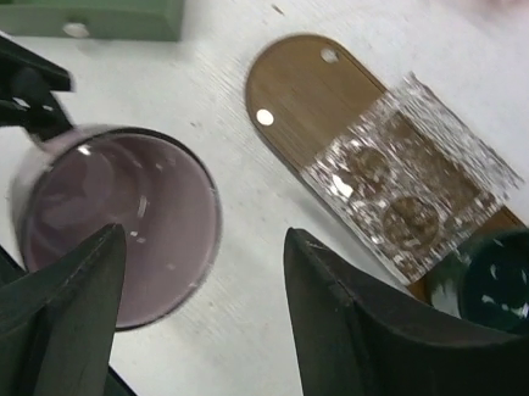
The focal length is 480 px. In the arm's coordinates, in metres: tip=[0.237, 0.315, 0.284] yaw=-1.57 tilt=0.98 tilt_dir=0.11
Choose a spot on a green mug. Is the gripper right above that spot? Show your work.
Green mug: at (519, 280)
Going straight down, the gripper lands at: (260, 231)
Gap right in the picture ≈ 0.198 m
Gap up in the picture ≈ -0.037 m
Picture right, in the arm's axes = (cos(yaw), sin(yaw)) = (cos(-1.57), sin(-1.57)) = (0.001, -1.000)
Picture up, in the arm's axes = (-sin(yaw), cos(yaw)) = (1.000, 0.001)
Move = gap right × picture right + gap up × picture up = 0.198 × (0.001, -1.000) + (-0.037) × (1.000, 0.001) = (-0.037, -0.198) m
New position = tip + move = (0.237, 0.315) + (-0.037, -0.198) = (0.200, 0.117) m
Distance to move = √((-0.037)² + (-0.198)²) = 0.201 m
Lined up (within 0.02 m)? 0.201 ≥ 0.02, so no
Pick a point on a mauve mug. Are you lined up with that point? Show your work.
Mauve mug: at (96, 177)
Going straight down, the gripper lands at: (260, 231)
Gap right in the picture ≈ -0.067 m
Gap up in the picture ≈ 0.027 m
Picture right, in the arm's axes = (cos(yaw), sin(yaw)) = (cos(-1.57), sin(-1.57)) = (0.001, -1.000)
Picture up, in the arm's axes = (-sin(yaw), cos(yaw)) = (1.000, 0.001)
Move = gap right × picture right + gap up × picture up = -0.067 × (0.001, -1.000) + 0.027 × (1.000, 0.001) = (0.027, 0.067) m
New position = tip + move = (0.237, 0.315) + (0.027, 0.067) = (0.264, 0.382) m
Distance to move = √(0.027² + 0.067²) = 0.072 m
Lined up (within 0.02 m)? 0.072 ≥ 0.02, so no
